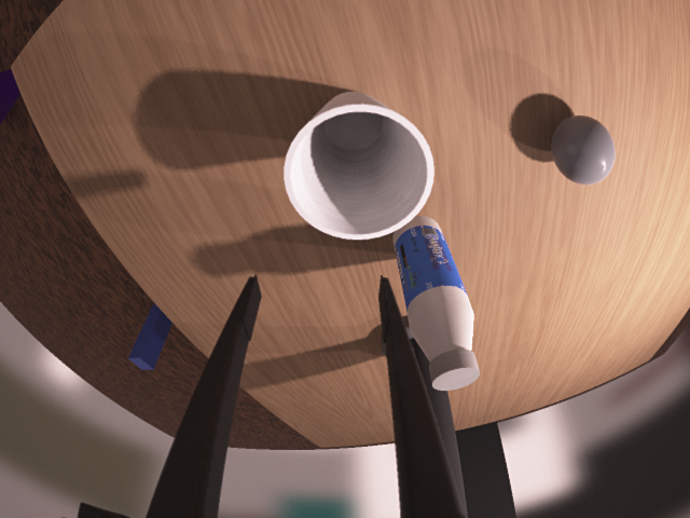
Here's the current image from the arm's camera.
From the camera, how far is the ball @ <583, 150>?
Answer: roughly 0.161 m
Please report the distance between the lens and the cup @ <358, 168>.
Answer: roughly 0.196 m
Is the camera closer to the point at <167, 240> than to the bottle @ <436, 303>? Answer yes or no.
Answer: no
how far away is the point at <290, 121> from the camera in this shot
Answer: roughly 0.204 m
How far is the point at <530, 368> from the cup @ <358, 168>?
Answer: roughly 0.506 m
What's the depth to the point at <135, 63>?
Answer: roughly 0.160 m
